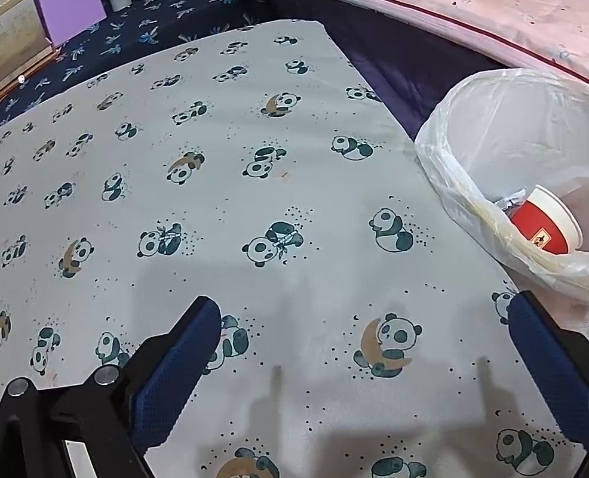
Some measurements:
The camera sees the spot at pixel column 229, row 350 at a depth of 193 millimetres.
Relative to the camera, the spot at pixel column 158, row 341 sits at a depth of 93 millimetres.
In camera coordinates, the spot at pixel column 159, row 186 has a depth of 276 millimetres.
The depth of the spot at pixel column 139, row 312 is 215 millimetres.
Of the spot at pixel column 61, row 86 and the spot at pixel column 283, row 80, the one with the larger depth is the spot at pixel column 61, row 86.
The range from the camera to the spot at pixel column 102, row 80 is 424 millimetres.
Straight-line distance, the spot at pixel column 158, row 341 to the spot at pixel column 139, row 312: 138 millimetres.
